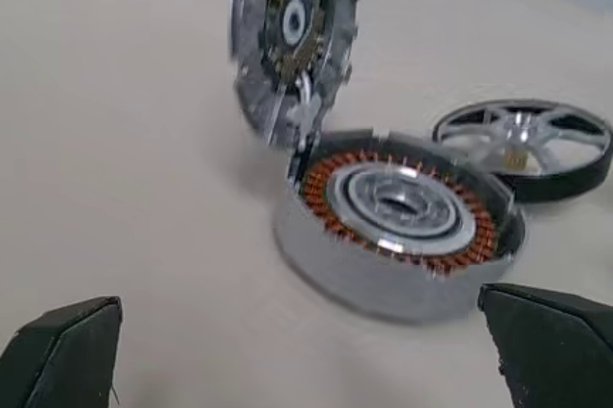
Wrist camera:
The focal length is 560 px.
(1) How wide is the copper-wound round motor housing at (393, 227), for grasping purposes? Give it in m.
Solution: 0.082 meters.
